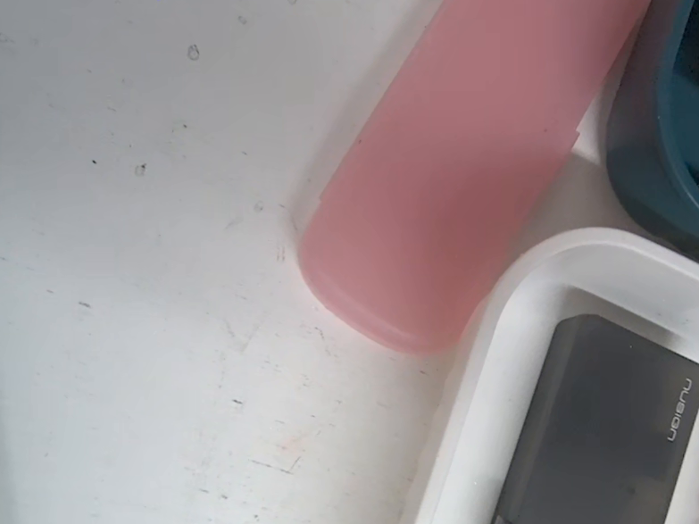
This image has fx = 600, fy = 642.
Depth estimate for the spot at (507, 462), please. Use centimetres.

Somewhere near 25.1 centimetres.

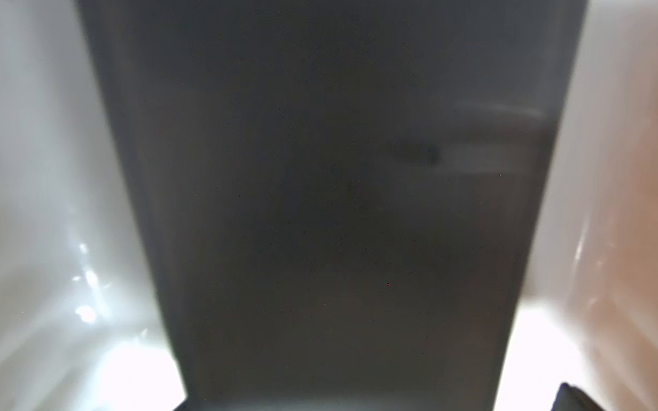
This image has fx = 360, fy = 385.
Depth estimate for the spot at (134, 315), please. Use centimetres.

Somewhere near 10.7 centimetres.

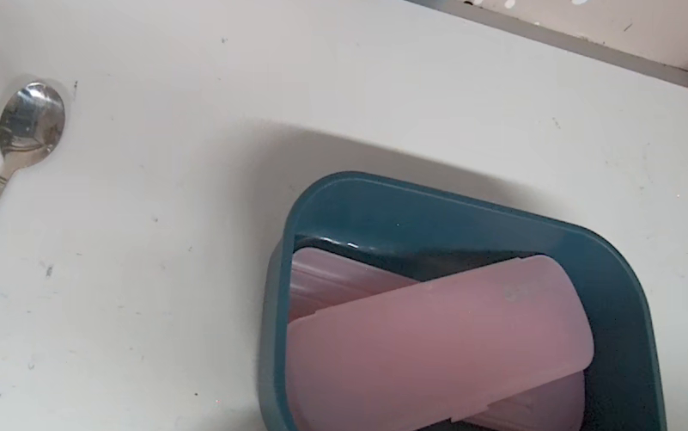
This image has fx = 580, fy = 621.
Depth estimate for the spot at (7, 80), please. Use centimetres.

Somewhere near 34.1 centimetres.

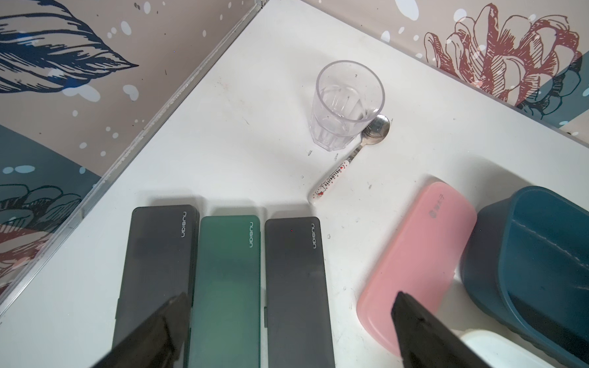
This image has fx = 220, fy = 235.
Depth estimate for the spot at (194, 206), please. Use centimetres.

Somewhere near 28.7 centimetres.

